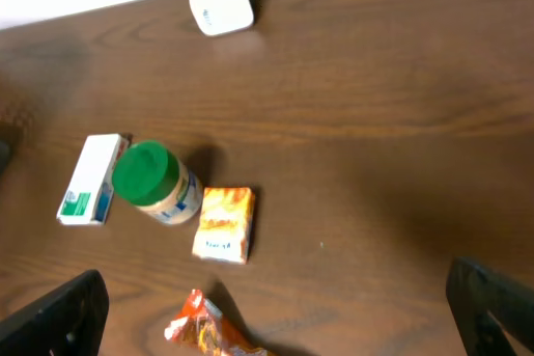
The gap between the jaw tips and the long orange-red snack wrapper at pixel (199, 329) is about 236 mm.
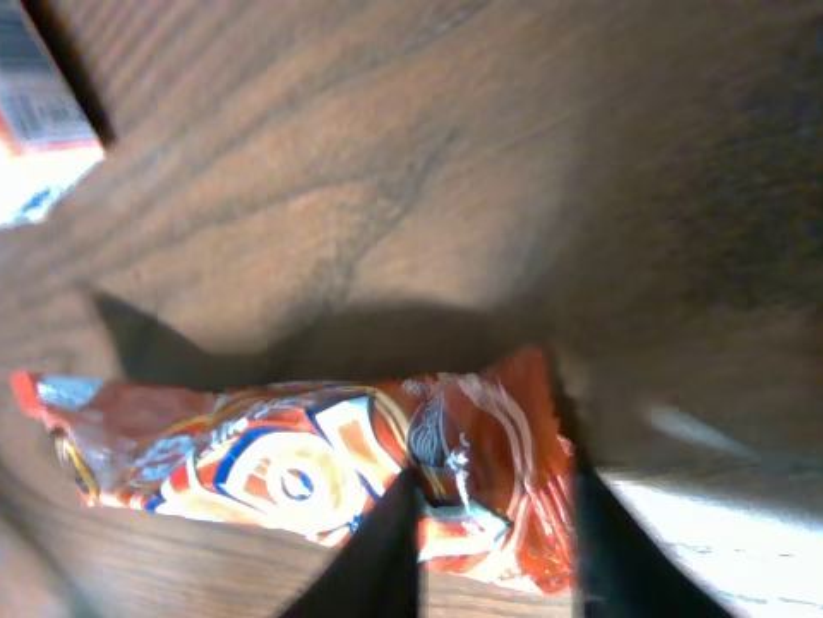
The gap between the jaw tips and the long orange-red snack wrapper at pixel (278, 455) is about 44 mm.
